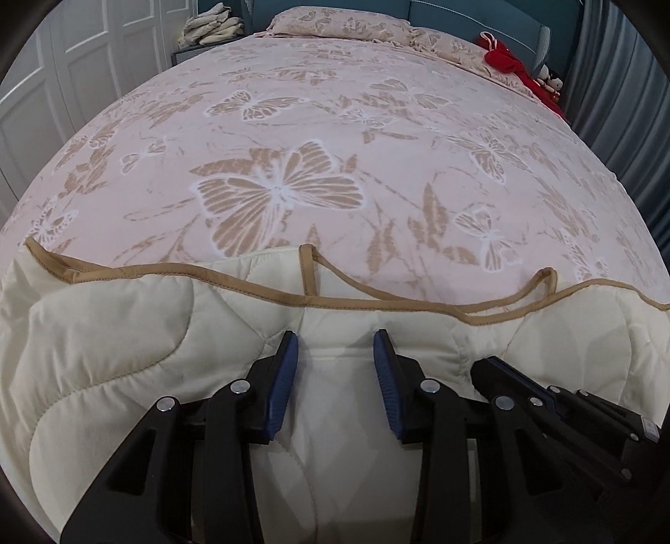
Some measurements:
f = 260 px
> Say which is nearer to the lens: the surface at (436, 215) or the surface at (117, 334).
The surface at (117, 334).
> Do you think the surface at (161, 242) or the surface at (252, 307) is closer to the camera?
The surface at (252, 307).
> I'd like the distance from the camera to the surface at (422, 269). Use inches.
Roughly 6.0 inches.
> In this picture, how far from the camera is the surface at (333, 444) (inches)?
Roughly 3.7 inches.
